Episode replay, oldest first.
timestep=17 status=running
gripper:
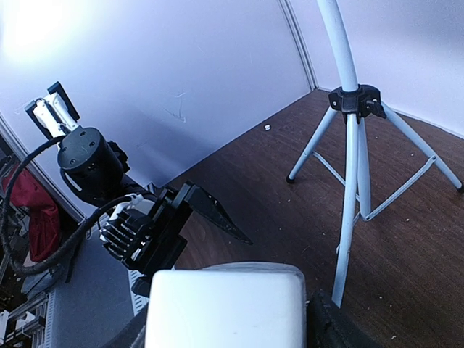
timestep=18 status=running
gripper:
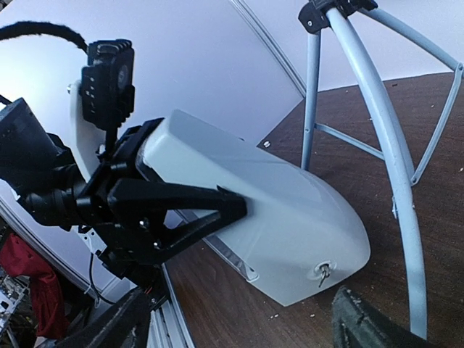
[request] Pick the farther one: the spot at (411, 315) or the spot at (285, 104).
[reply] the spot at (285, 104)
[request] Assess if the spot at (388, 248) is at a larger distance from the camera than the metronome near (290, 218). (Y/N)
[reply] Y
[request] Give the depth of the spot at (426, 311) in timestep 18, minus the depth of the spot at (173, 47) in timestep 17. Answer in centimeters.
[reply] -55 centimeters
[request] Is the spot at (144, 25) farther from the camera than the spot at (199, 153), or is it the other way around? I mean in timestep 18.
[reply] the spot at (144, 25)
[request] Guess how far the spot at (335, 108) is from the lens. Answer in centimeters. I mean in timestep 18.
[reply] 60 centimeters
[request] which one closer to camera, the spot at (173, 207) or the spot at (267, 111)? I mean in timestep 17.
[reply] the spot at (173, 207)
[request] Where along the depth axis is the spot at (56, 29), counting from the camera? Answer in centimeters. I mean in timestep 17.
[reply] 49 centimeters
